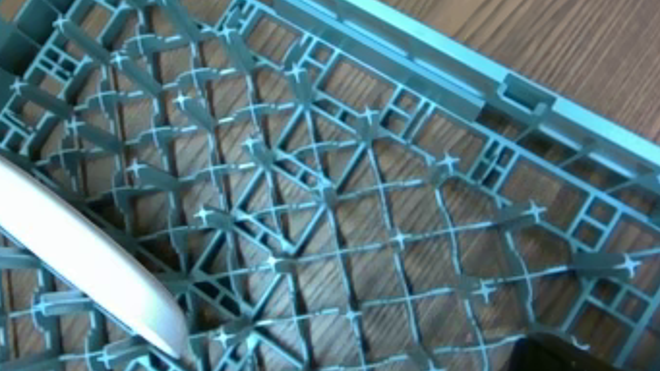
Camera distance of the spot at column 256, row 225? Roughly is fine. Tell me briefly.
0.46 m from the camera.
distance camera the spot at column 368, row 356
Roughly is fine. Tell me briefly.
Roughly 0.45 m.
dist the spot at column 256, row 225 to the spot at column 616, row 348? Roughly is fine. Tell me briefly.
That's roughly 0.24 m.
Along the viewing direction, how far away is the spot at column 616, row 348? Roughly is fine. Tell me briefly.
About 0.44 m.
